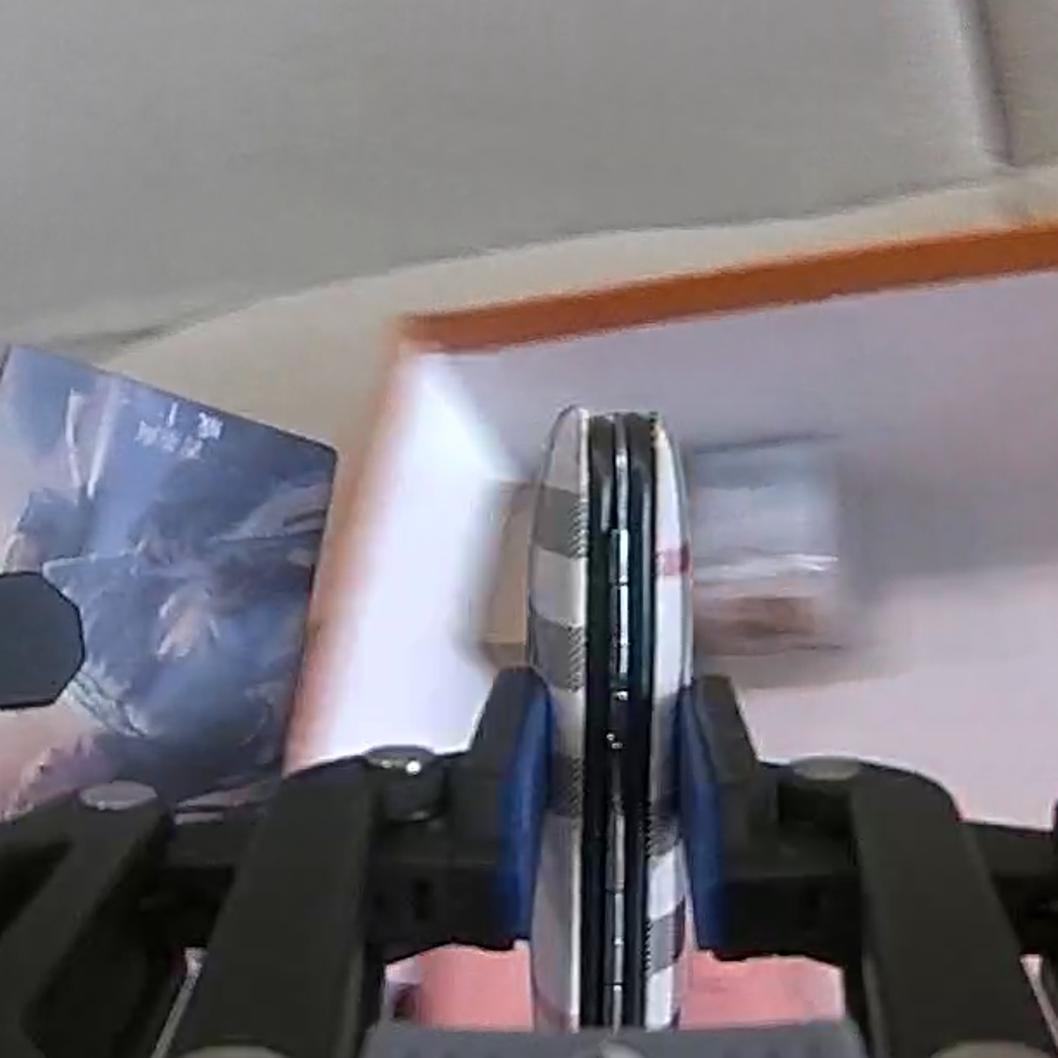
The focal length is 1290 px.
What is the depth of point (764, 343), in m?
0.349
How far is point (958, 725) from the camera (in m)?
0.349
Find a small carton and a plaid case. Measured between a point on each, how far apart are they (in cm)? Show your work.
Small carton: at (770, 550), depth: about 36.0 cm
Plaid case: at (618, 706), depth: about 12.2 cm
Offset across the image: about 4.1 cm
Depth offset = 36.0 - 12.2 = 23.8 cm
Straight-line distance = sqrt(offset across the image^2 + depth offset^2) = sqrt(4.1^2 + 23.8^2) = 24.2 cm
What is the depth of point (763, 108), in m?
0.528
